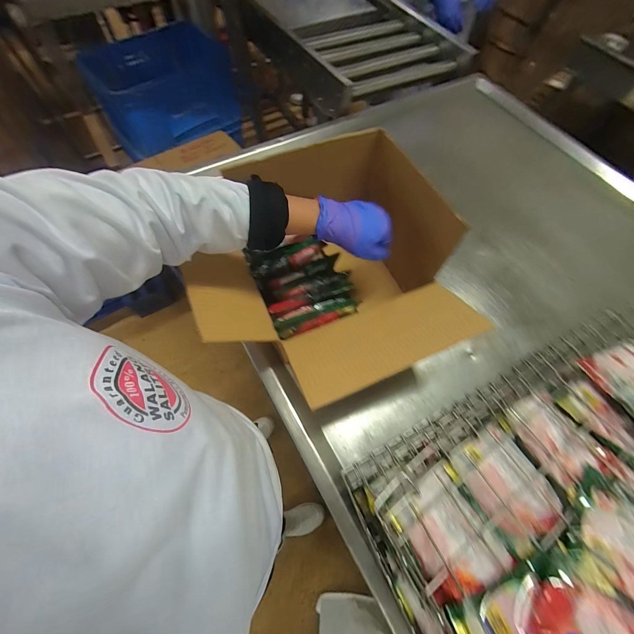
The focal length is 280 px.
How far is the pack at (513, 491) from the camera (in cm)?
37.4
